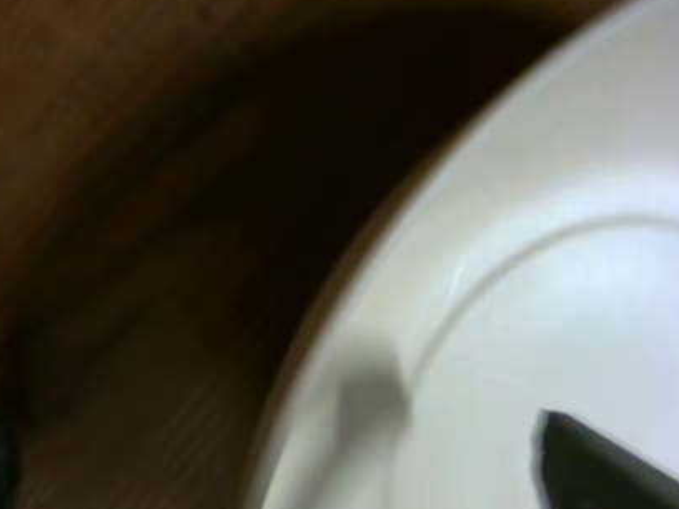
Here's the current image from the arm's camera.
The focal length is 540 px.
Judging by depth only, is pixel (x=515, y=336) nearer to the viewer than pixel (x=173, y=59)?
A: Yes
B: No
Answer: B
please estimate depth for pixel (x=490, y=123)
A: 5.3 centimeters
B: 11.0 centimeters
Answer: B
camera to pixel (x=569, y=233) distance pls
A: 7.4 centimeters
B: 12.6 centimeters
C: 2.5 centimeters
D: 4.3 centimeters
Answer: B
